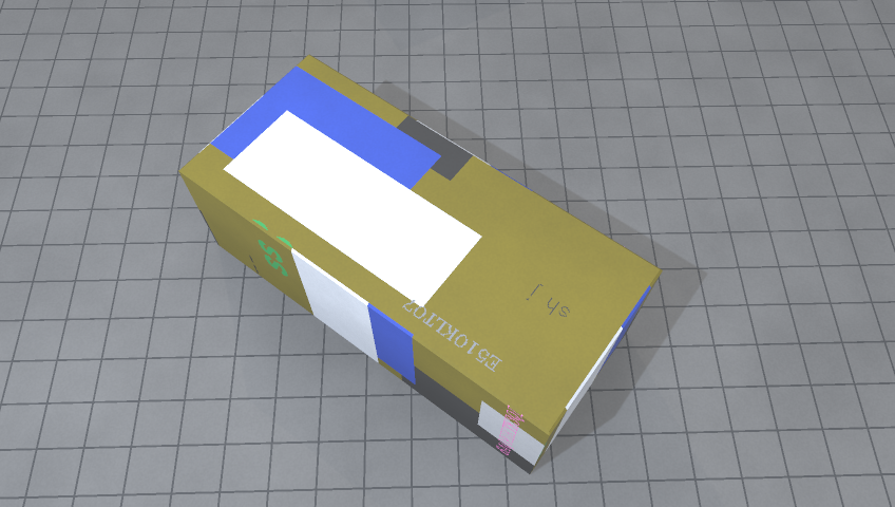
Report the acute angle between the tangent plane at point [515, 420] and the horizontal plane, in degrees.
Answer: 90 degrees
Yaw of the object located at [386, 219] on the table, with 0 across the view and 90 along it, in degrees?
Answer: 37 degrees
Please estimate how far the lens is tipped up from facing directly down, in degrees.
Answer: 28 degrees
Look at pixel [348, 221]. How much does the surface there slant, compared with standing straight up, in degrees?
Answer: 90 degrees
